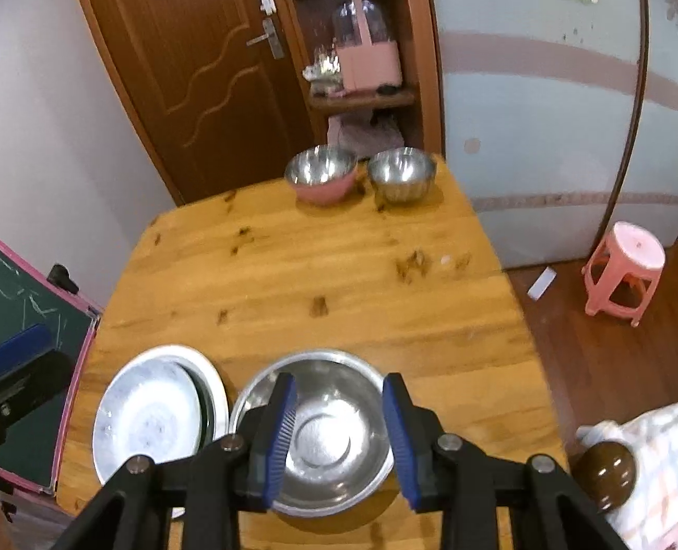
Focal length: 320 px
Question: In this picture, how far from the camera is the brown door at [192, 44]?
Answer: 1.02 m

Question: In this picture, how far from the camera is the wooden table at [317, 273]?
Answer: 0.43 m

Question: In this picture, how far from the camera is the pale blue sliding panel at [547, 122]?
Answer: 0.72 m

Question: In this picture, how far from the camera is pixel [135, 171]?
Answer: 1.27 m

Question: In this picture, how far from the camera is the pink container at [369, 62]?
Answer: 0.77 m

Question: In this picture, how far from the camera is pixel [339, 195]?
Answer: 0.51 m

